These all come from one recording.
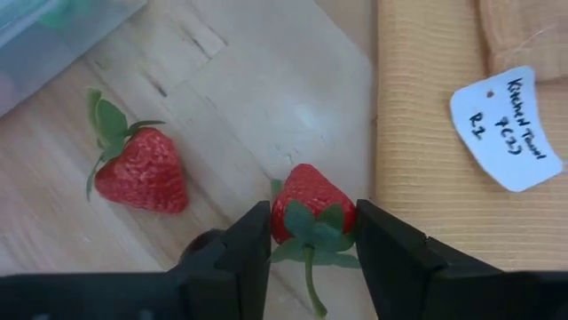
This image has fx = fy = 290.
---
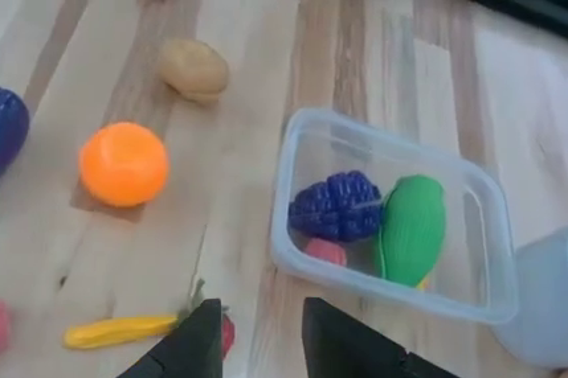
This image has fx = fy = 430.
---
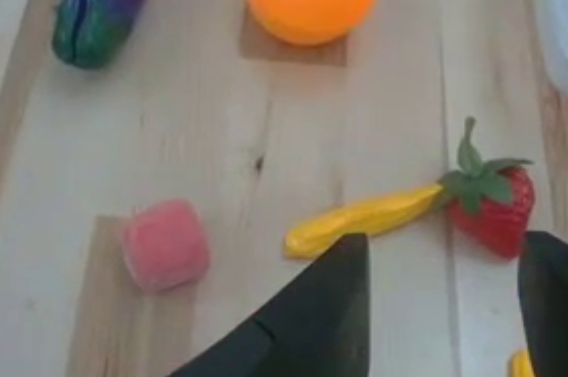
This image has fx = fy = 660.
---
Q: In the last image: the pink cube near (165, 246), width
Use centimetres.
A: 2.7
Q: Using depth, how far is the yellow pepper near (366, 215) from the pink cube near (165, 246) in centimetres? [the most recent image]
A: 7.3
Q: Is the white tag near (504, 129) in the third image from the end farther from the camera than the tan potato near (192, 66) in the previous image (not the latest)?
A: No.
